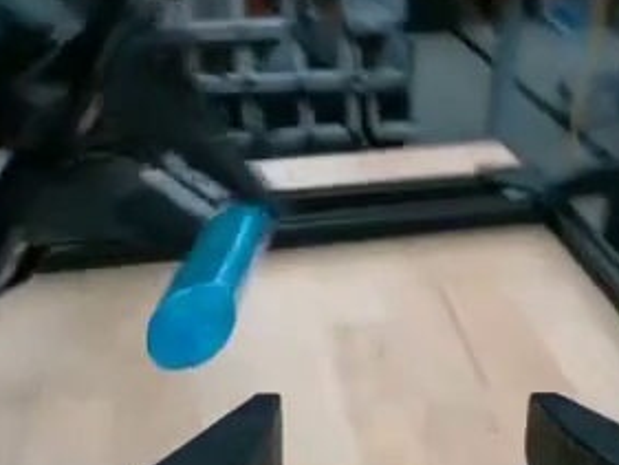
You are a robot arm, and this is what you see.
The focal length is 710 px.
(1) For a two-finger grasp, how wide is the blue bottle? Report lengths in cm.
Solution: 2.3 cm
